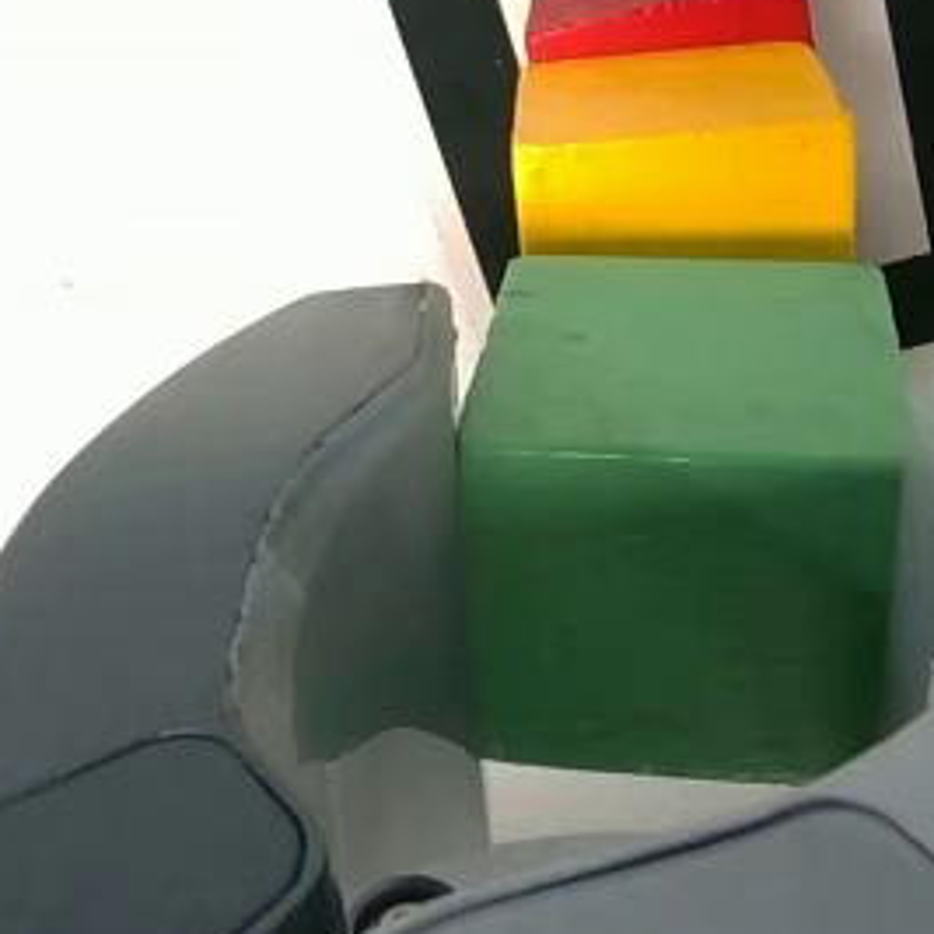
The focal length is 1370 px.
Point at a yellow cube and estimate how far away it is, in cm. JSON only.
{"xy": [669, 152], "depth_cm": 15.6}
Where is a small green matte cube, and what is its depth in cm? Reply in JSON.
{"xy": [750, 613], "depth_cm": 11.6}
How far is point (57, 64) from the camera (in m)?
0.243
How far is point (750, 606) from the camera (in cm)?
11.6
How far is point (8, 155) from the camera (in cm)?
25.2
